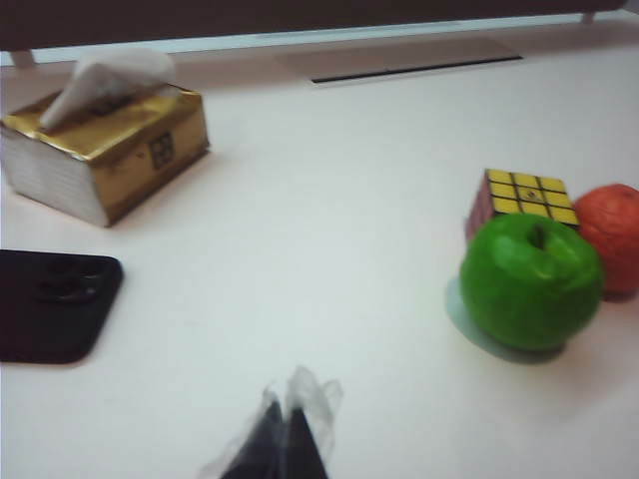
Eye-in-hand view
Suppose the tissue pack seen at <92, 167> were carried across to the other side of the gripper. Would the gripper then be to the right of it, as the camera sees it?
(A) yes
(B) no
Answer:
B
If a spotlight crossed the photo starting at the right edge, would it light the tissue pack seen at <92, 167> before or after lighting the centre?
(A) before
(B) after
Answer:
B
